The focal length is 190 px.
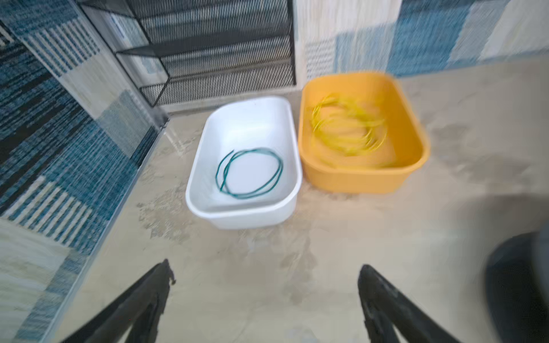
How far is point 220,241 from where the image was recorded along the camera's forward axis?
0.930 feet

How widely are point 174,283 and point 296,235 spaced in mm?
175

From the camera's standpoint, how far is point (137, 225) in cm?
33.2

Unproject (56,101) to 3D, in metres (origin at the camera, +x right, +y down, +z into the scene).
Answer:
(-0.370, -0.106, 0.342)

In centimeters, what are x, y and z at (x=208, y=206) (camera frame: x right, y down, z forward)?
(-8.6, 5.9, 29.9)

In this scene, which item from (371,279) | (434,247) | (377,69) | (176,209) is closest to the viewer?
(371,279)

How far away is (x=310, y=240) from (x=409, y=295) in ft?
0.37

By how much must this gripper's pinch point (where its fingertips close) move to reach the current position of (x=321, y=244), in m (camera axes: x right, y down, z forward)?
(0.077, 0.046, 0.160)

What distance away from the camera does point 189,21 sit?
0.43 m

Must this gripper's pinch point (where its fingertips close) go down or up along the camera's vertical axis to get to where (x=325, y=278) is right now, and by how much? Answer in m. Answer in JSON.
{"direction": "down", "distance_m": 0.075}

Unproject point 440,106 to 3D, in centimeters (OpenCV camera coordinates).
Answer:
(34.4, -10.8, 37.2)

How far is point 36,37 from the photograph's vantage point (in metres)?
0.32

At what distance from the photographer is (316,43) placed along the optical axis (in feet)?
1.49

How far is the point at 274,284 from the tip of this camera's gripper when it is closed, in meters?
0.17

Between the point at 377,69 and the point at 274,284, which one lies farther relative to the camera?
the point at 377,69

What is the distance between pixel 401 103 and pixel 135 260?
472 millimetres

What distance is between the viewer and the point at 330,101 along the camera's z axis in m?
0.41

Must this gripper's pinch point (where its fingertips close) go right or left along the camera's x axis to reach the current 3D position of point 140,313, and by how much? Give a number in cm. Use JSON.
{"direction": "left", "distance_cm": 4.8}

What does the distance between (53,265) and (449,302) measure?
0.55 meters

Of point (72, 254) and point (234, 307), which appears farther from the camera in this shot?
point (72, 254)

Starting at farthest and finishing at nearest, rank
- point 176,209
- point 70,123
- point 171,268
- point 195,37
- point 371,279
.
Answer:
point 195,37 → point 70,123 → point 176,209 → point 171,268 → point 371,279

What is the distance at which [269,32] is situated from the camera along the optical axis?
1.416 ft

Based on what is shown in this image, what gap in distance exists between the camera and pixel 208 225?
304 millimetres

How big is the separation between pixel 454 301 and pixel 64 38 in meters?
0.69

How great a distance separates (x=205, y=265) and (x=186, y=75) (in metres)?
0.43

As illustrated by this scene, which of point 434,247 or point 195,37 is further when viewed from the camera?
point 195,37

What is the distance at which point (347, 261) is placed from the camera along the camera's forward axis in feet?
0.77
